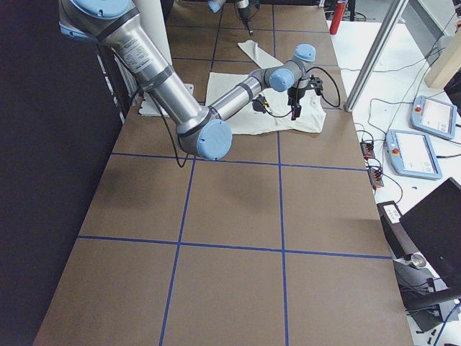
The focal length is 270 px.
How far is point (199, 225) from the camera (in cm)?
106.3
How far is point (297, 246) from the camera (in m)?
1.012
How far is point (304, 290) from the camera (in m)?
0.924
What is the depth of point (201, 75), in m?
1.620
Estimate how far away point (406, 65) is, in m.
1.860
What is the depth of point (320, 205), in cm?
111.3
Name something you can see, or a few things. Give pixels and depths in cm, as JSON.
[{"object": "black power adapter box", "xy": [400, 244], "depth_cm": 106.7}, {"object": "black monitor", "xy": [433, 225], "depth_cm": 87.0}, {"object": "metal cup", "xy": [418, 260], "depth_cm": 106.2}, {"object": "aluminium frame post", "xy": [387, 23], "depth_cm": 105.9}, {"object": "red cylinder", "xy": [339, 11], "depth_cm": 196.0}]
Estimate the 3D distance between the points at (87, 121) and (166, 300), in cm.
78.7
